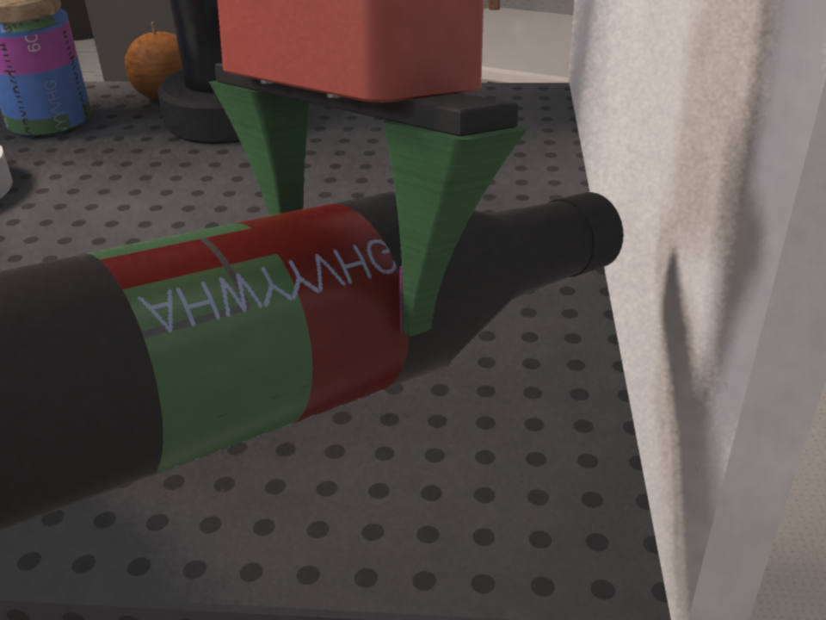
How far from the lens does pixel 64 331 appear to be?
0.192 meters

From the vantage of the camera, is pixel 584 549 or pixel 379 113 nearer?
pixel 379 113

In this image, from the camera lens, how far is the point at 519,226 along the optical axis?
296mm

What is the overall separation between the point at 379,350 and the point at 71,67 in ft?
1.819

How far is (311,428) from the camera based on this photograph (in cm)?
41.0

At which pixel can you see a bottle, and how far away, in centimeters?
(243, 333), 21.5 centimeters

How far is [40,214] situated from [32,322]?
17.46 inches

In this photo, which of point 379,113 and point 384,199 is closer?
point 379,113

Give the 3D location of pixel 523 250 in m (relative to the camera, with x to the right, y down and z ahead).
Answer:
(0.037, -0.020, 0.292)

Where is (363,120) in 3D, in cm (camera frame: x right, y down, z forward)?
(-4.1, -15.7, 71.4)

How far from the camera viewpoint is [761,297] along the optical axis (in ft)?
0.740

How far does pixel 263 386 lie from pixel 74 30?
3.692 metres

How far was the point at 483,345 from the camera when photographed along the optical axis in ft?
1.507

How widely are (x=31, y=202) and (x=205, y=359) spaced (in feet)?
1.523

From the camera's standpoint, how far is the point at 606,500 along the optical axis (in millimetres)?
368

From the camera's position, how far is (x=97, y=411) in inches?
7.62

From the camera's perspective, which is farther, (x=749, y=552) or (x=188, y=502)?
(x=188, y=502)

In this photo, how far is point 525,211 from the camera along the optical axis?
30.6 centimetres
